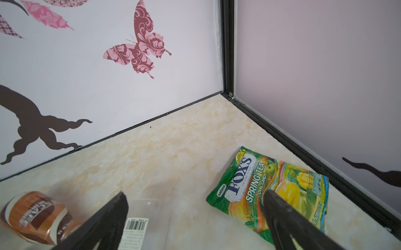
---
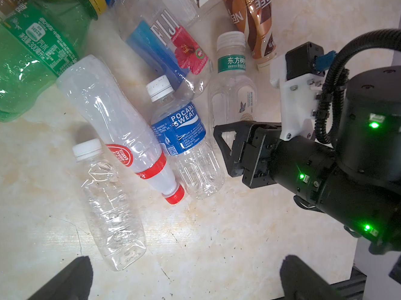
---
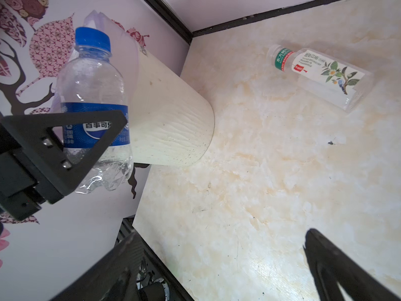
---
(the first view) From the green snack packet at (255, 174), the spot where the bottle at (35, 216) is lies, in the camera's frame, 369 mm left, 62 mm down and 13 mm back.
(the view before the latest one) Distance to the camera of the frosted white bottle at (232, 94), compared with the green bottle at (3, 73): farther.
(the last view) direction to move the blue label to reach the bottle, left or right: right
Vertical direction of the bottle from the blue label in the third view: up
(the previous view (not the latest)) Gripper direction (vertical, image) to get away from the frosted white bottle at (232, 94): down.
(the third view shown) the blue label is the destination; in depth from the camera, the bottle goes closer
